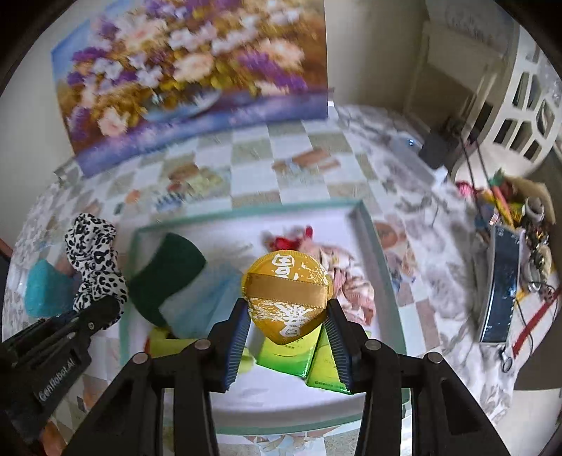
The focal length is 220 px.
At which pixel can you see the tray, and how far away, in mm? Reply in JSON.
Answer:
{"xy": [372, 242], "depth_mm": 223}

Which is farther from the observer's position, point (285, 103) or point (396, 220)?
point (285, 103)

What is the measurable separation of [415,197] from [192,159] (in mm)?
370

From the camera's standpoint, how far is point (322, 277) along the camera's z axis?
0.395 feet

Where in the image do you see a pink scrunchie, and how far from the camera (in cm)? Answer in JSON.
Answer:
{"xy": [351, 284], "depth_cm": 20.0}

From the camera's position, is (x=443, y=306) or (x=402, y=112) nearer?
(x=443, y=306)

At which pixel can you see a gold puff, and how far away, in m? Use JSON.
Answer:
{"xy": [286, 298], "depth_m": 0.112}

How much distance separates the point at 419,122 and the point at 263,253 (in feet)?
1.593

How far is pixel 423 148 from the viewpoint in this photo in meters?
0.266

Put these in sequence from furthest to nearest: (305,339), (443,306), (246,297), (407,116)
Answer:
(407,116) → (443,306) → (305,339) → (246,297)

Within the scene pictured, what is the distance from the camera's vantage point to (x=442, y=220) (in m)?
0.262

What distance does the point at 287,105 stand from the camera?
13.39 inches

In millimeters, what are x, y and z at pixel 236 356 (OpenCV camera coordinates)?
(-20, 46, 81)

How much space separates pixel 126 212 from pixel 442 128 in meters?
0.519

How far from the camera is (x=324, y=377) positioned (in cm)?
16.3

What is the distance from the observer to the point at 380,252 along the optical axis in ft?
0.696

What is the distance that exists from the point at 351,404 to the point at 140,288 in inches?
9.86

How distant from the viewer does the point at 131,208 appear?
28.7 centimetres

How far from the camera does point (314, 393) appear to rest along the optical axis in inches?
6.90

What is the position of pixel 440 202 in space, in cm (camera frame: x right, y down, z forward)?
(25.3, -7.3, 27.8)

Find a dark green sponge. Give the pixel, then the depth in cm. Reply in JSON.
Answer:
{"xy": [169, 277], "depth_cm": 19.5}
